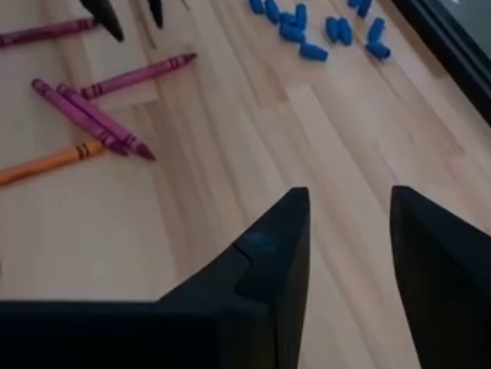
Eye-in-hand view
how far sideways is the crayons at 93,113 from the tool tip Answer: left by 15.9 cm
Please estimate how far the crayons at 93,113 lies ahead of the gripper tips along its pointing axis. Answer: 21.0 cm
